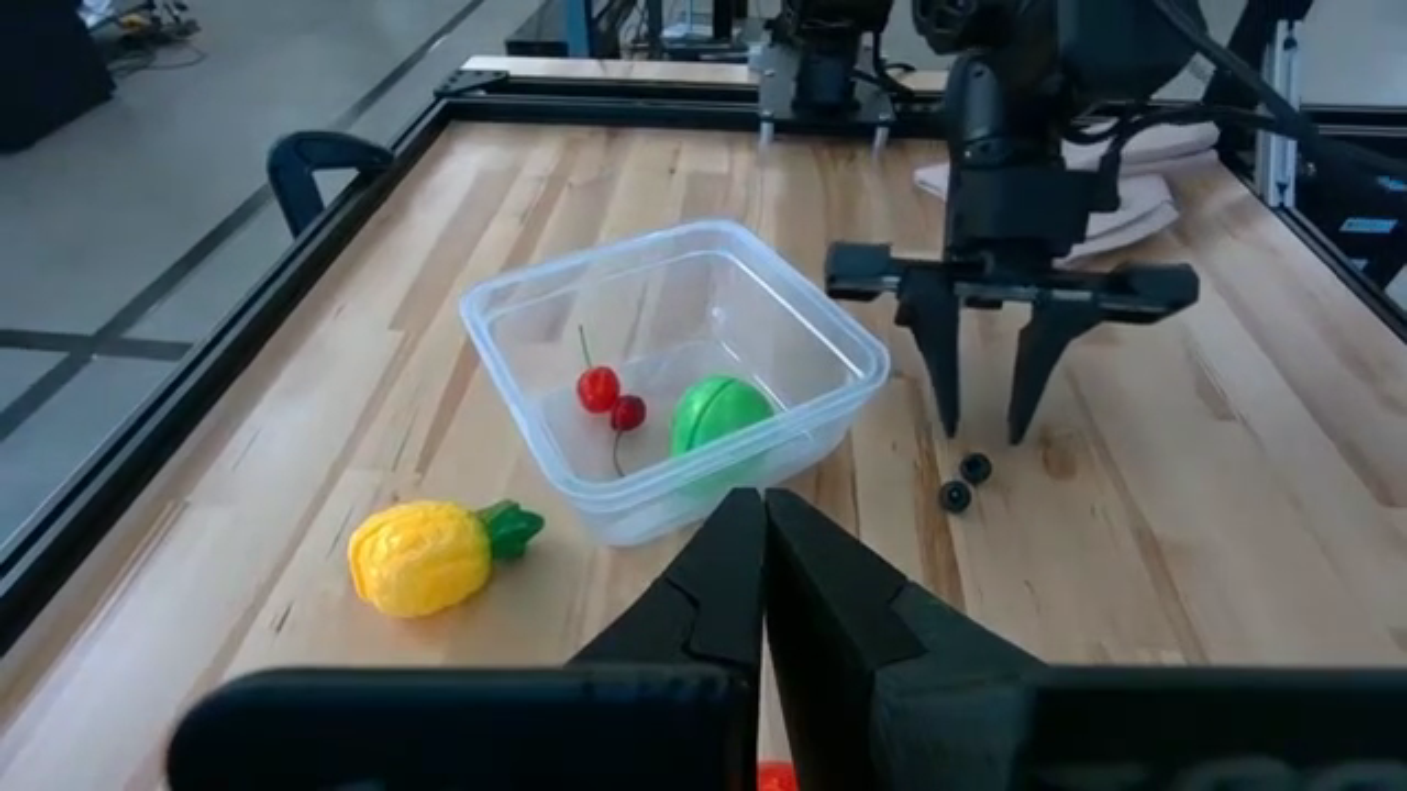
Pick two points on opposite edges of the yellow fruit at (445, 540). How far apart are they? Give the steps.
True size ~ 4.3 cm
Opposite edges: (445, 504), (445, 607)
Size in the image = 607 - 504 = 103 px
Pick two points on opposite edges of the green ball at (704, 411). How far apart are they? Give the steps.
True size ~ 4.4 cm
Opposite edges: (673, 425), (756, 390)
Size in the image = sqrt((756 - 673)**2 + (425 - 390)**2) = 90 px
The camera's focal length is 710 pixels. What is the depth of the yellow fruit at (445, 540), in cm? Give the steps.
Depth = focal length * true size / size in the image = 710 * 4.3 / 103 = 29.6 cm
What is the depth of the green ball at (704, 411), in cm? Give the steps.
Depth = focal length * true size / size in the image = 710 * 4.4 / 90 = 34.7 cm
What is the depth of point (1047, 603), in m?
0.316
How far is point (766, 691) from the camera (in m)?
0.284
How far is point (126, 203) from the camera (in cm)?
252.2
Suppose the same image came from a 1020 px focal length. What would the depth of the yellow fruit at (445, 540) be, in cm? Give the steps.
Depth = focal length * true size / size in the image = 1020 * 4.3 / 103 = 42.6 cm
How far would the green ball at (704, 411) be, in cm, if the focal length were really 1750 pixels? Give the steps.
Depth = focal length * true size / size in the image = 1750 * 4.4 / 90 = 85.6 cm
